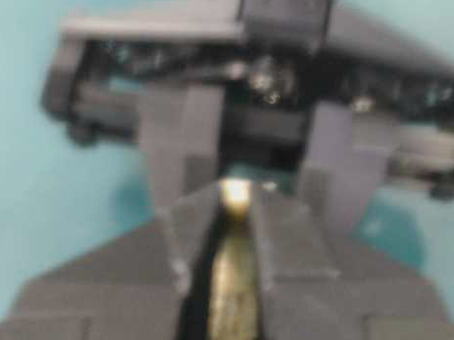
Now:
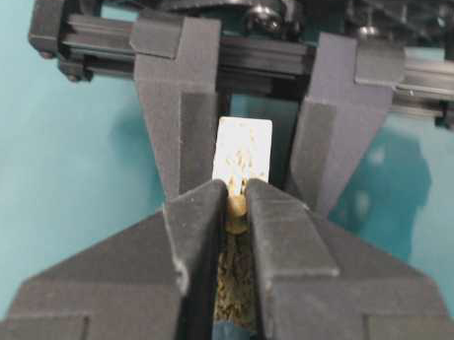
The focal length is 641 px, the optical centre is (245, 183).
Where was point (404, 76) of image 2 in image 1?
[398, 144]
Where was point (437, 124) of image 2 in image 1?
[431, 196]
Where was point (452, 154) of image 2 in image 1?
[448, 226]
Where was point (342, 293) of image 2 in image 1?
on the gripper
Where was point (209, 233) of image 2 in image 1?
on the gripper
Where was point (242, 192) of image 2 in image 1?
moved
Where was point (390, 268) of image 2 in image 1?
on the gripper
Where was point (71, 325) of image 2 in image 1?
on the gripper
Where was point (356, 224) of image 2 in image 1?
hidden
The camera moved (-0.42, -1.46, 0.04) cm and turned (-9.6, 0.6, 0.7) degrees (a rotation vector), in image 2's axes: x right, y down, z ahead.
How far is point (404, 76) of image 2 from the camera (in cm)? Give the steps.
Match in image 1: (398, 144)
Lens distortion: small
With the camera's turn undone = (398, 144) rotated by (9.6, -0.6, -0.7) degrees = (393, 32)
Disparity in y = 32 - 76 = -44 px
Pixels from centre = 32 - 183 = -151 px
Depth = (focal length × move down - pixels from centre × move ahead) / disparity = (641 × (-1.46) - (-151) × 0.04) / (-44) = (-935.86 - (-6.04)) / (-44) = -929.82 / (-44) = 21.1 cm
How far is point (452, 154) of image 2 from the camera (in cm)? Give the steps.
Match in image 1: (448, 226)
Lens distortion: small
With the camera's turn undone = (448, 226) rotated by (9.6, -0.6, -0.7) degrees = (441, 116)
Disparity in y = 116 - 154 = -38 px
Pixels from centre = 116 - 183 = -67 px
Depth = (focal length × move down - pixels from centre × move ahead) / disparity = (641 × (-1.46) - (-67) × 0.04) / (-38) = (-935.86 - (-2.68)) / (-38) = -933.18 / (-38) = 24.6 cm
